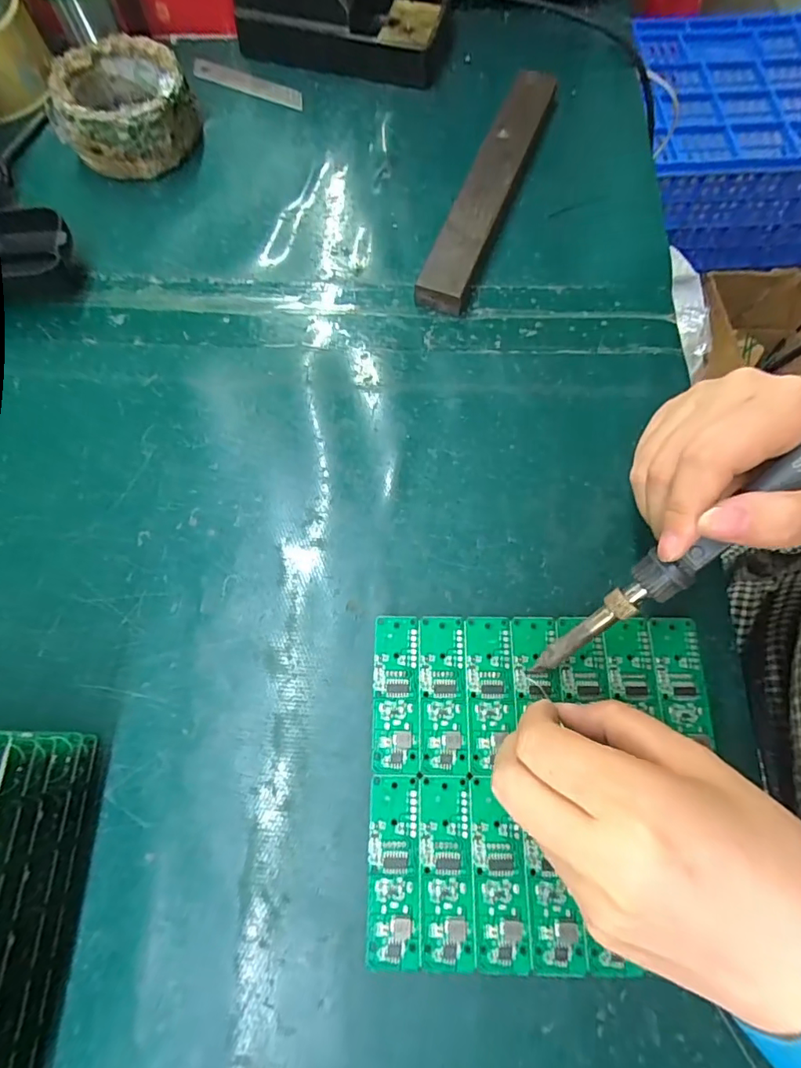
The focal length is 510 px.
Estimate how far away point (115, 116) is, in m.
0.33
